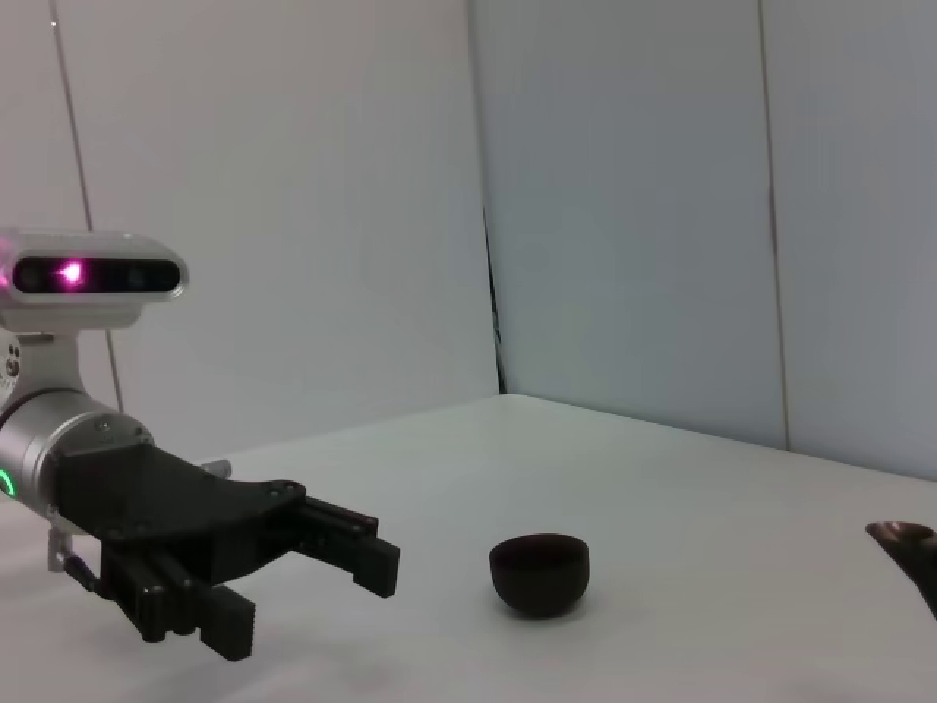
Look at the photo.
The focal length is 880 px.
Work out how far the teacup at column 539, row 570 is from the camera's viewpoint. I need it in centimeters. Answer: 43.0
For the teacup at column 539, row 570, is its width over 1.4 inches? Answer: Yep
